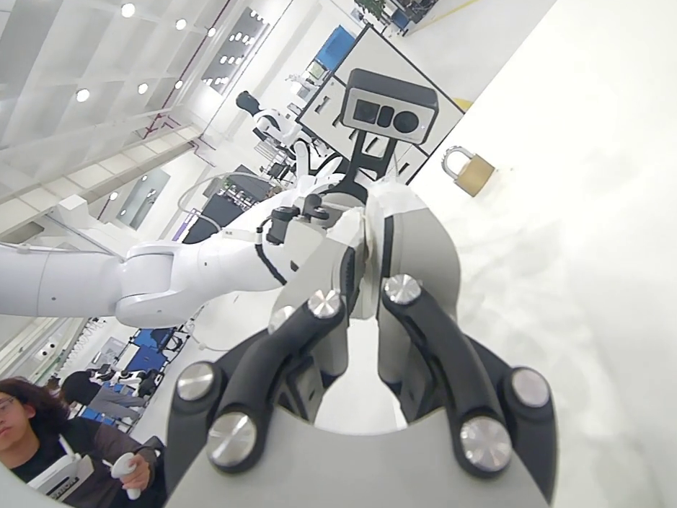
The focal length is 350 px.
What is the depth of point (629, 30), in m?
0.352
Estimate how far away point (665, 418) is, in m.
0.159
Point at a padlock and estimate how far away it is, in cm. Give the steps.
Pixel: (476, 174)
Endpoints: (454, 182), (475, 154)
Apparent span = √((475 - 454)² + (182 - 154)²) = 35 px
Actual span ≈ 4.0 cm
Distance = focal length · actual span / apparent span = 350 · 4.0 / 35 = 40.0 cm
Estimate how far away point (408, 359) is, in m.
0.083
